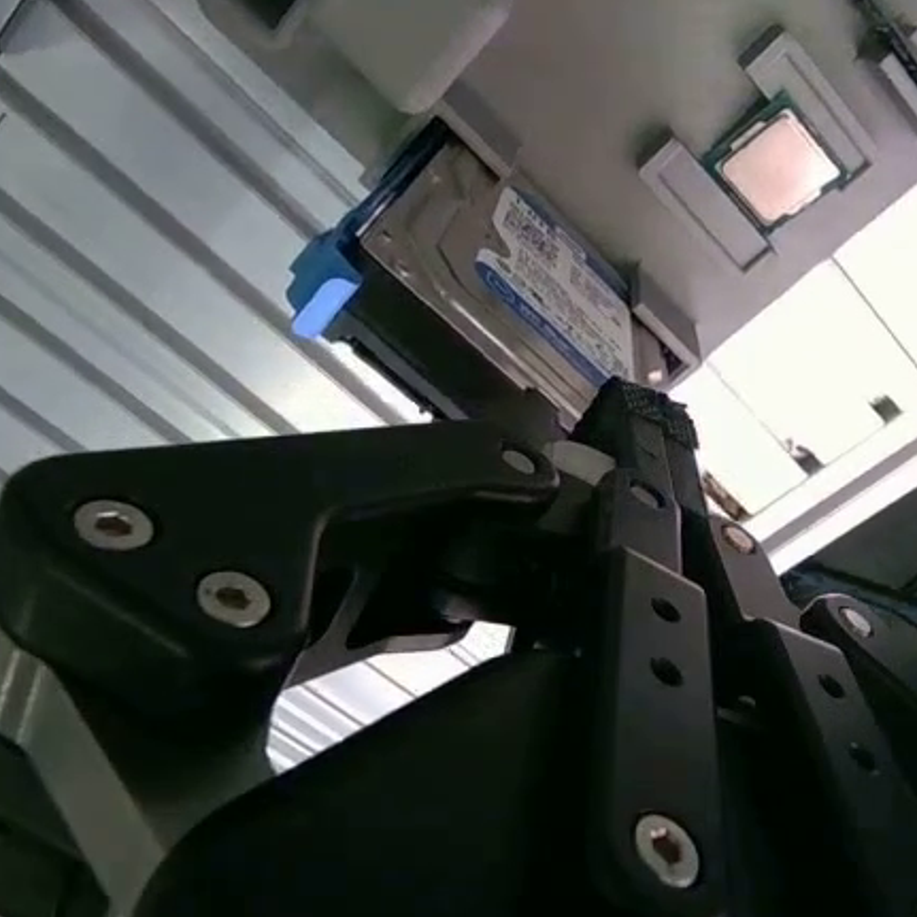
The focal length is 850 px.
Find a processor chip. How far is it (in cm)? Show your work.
Position in the image: (777, 167)
Opposite edges: (746, 130), (808, 206)
Span in the image = √((808 − 746)² + (206 − 130)²) = 98 px
True span ≈ 3.4 cm
Distance from the camera = focal length × true span ÷ span in the image = 850 × 3.4 ÷ 98 = 29.5 cm
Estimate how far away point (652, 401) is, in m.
0.16
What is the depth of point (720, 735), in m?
0.09
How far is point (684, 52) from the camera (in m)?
0.28
